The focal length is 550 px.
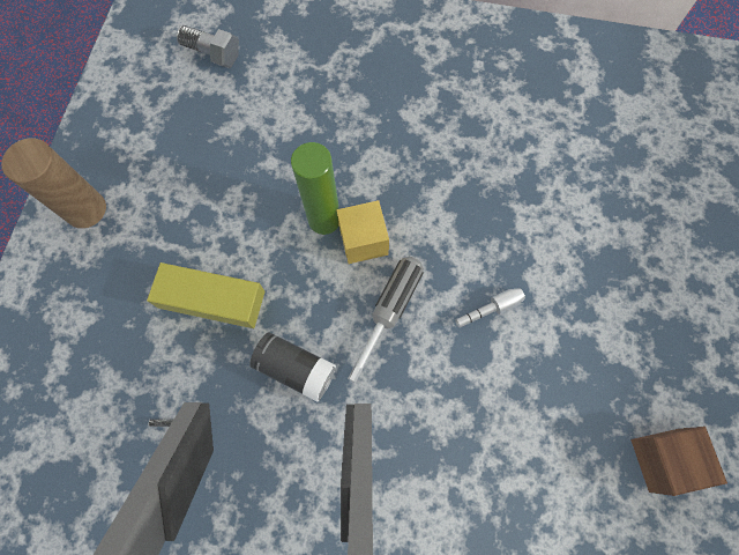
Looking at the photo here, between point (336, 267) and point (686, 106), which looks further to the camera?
point (686, 106)

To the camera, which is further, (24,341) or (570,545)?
(24,341)

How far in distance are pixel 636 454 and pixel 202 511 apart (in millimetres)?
277

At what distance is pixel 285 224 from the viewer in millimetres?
404

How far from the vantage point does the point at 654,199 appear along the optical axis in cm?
40.6

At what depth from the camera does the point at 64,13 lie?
1.49 m

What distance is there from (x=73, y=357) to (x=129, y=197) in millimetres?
123

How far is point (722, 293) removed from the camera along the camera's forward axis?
0.38m

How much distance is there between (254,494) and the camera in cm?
34.7

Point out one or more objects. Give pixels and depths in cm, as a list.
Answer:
- block (207,295): 36.6 cm
- screwdriver (390,305): 36.5 cm
- cylinder (316,186): 32.9 cm
- plug (495,304): 37.4 cm
- battery (292,365): 34.6 cm
- cube (363,231): 36.9 cm

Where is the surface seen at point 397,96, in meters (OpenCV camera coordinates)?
(0.023, -0.144, 0.437)

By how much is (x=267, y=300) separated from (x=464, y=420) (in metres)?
0.16

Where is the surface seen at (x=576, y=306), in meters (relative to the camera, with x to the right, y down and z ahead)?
(0.144, 0.020, 0.382)

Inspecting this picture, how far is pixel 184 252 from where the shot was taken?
39.8 cm

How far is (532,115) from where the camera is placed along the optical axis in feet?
1.41

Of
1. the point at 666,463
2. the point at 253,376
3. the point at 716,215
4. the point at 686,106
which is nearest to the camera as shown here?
the point at 666,463

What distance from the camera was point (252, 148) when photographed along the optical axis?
0.42 metres

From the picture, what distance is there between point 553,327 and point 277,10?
34.2cm
